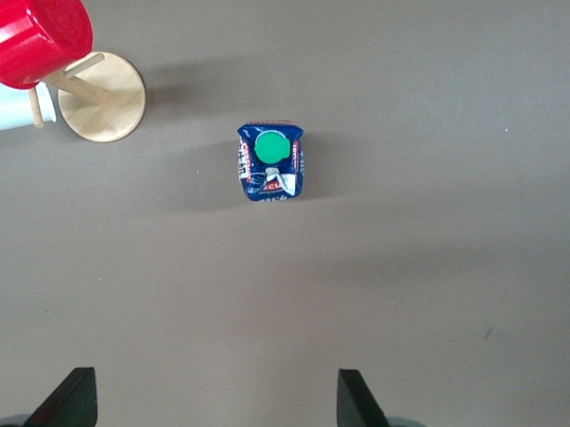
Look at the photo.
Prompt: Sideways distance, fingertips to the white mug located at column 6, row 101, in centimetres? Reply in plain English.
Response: The left/right gap between the gripper fingers and the white mug located at column 6, row 101 measures 23.2 centimetres left.

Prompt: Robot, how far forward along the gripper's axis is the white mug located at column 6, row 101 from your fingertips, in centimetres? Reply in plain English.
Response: In the gripper's forward direction, the gap from the tips to the white mug located at column 6, row 101 measures 27.0 centimetres.

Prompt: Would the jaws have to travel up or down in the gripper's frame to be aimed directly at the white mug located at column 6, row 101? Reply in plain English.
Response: In the gripper's frame, pointing straight at the white mug located at column 6, row 101 requires the gripper to move up.

